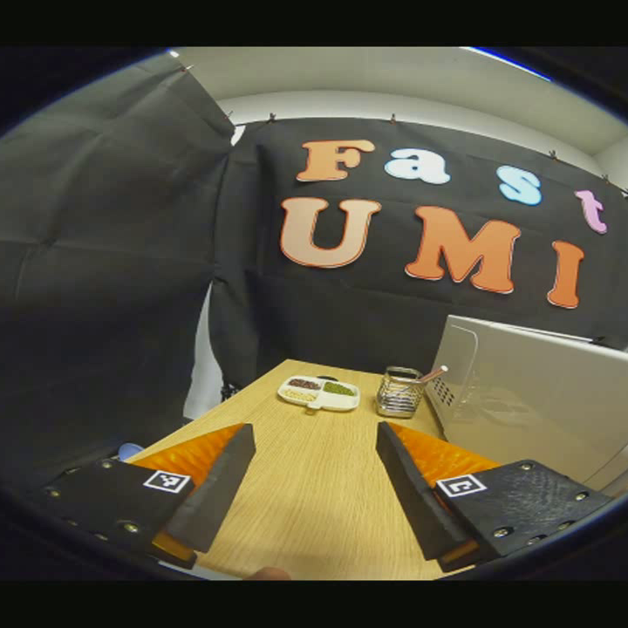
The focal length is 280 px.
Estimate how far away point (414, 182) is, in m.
0.802
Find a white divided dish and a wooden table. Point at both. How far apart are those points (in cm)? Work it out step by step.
White divided dish: pixel (319, 392), depth ≈ 53.4 cm
Wooden table: pixel (312, 498), depth ≈ 23.4 cm
Offset in the image plane ≈ 4.7 cm
Depth offset = 53.4 − 23.4 = 30.0 cm
Straight-line distance = √(offset in the image plane² + depth offset²) = √(4.7² + 30.0²) = 30.4 cm
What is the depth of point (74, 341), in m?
0.519
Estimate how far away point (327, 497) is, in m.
0.239
